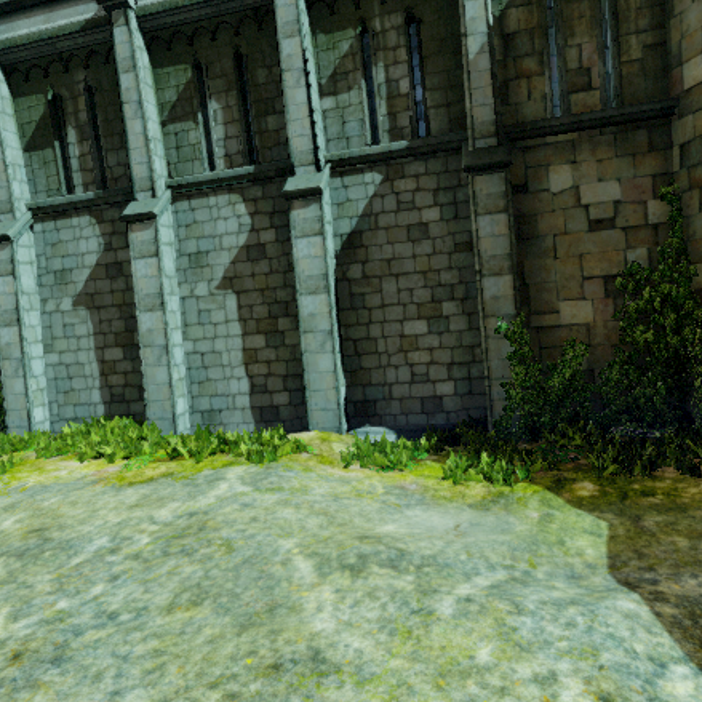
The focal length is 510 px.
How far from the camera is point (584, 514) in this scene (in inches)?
234

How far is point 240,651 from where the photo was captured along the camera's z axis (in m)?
3.79

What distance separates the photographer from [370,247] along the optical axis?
10.5 m

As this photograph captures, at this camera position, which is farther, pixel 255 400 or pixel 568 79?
pixel 255 400

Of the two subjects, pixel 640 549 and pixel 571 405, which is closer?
pixel 640 549

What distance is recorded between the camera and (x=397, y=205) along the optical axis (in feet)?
33.7

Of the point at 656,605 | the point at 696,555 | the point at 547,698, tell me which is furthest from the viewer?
the point at 696,555

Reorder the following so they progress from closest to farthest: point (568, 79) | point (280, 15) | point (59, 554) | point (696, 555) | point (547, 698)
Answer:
1. point (547, 698)
2. point (696, 555)
3. point (59, 554)
4. point (568, 79)
5. point (280, 15)

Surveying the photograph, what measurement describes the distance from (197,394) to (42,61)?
330 inches

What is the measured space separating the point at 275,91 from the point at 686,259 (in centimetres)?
876

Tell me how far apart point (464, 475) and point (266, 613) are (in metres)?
3.93

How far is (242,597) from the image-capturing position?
4505 millimetres

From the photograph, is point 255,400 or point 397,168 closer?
point 397,168

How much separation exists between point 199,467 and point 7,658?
4.38 meters

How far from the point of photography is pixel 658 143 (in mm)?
8798

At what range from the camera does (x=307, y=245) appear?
1032 centimetres

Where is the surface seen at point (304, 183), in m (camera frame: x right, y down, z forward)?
(-0.87, -3.34, 10.26)

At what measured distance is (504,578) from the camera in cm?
459

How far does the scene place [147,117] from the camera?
1140cm

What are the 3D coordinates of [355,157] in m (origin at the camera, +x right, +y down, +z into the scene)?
(0.14, -3.95, 10.41)

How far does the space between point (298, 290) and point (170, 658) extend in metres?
7.43

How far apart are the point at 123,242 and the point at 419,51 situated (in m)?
7.68

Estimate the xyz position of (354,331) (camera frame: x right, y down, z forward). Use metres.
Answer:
(0.12, -0.41, 10.65)
